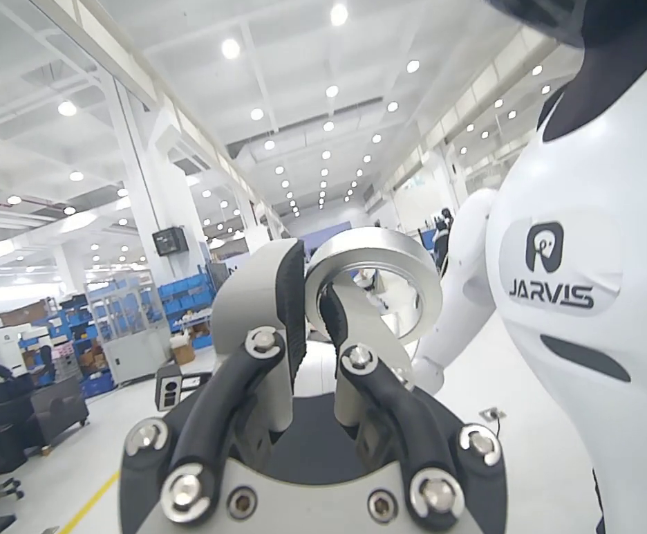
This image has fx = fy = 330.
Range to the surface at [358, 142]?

about 862.5 centimetres

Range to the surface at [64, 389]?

about 375.5 centimetres

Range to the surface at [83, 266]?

about 701.8 centimetres

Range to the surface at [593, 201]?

about 17.7 centimetres

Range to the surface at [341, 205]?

about 833.2 centimetres

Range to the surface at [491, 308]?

about 48.0 centimetres

